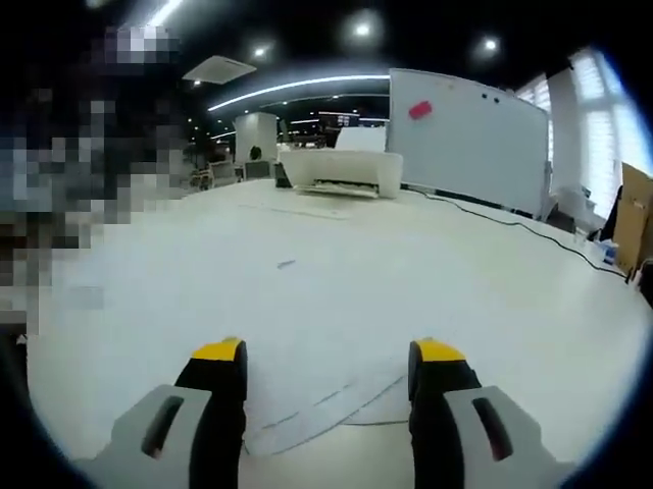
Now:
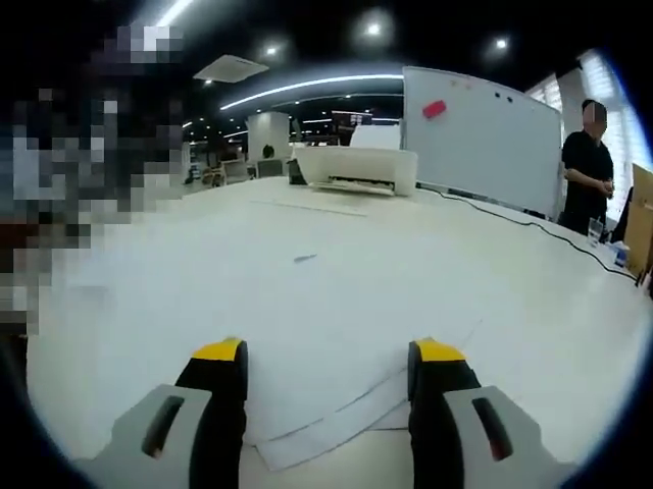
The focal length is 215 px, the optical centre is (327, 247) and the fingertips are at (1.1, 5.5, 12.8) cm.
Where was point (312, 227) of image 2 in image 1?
[297, 232]
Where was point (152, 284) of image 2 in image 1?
[147, 288]
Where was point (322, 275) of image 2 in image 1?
[308, 278]
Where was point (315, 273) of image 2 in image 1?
[305, 276]
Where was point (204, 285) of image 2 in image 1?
[197, 289]
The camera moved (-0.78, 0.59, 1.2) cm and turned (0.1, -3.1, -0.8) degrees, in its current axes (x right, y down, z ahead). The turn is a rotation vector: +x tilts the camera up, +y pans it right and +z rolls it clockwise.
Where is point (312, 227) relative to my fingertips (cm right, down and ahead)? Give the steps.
Same point in image 1: (297, 232)
Lens distortion: small
Corrected for the turn = (297, 232) rotated by (-0.1, 3.1, 0.8) degrees = (309, 232)
Shift in y = 232 - 227 = 5 px, too small to triangulate
Depth ~ 33.3 cm
Right of the camera = (x - centre x) * depth / focal length = (312 - 327) * 33.3 / 215 = -2.3 cm
Down from the camera = (y - centre y) * depth / focal length = (227 - 247) * 33.3 / 215 = -3.1 cm
Offset = (right, down, depth) - fingertips = (-2.3, -3.1, 33.3) - (1.1, 5.5, 12.8) = (-3.4, -8.6, 20.5) cm
Would closing now pinch that exact spot? no
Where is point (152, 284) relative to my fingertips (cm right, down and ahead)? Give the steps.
Same point in image 1: (147, 288)
Lens distortion: too large to triangulate
Depth ~ 16.8 cm
Right of the camera ~ -18.4 cm
Down from the camera ~ 3.9 cm
Offset = (right, down, depth) - fingertips = (-18.4, 3.9, 16.8) - (1.1, 5.5, 12.8) = (-19.5, -1.6, 4.0) cm
Would closing now pinch that exact spot? no
